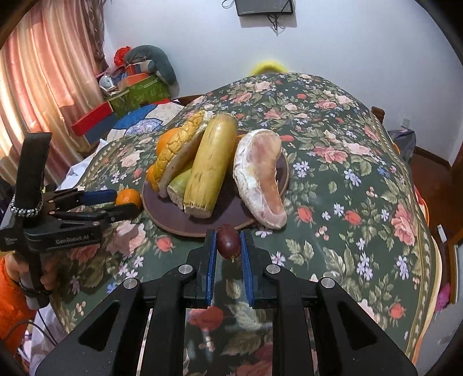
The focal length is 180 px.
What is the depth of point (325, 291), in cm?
5.8
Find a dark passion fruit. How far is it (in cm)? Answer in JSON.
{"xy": [229, 241], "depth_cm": 10.9}
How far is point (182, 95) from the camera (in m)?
1.572
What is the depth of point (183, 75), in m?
1.386
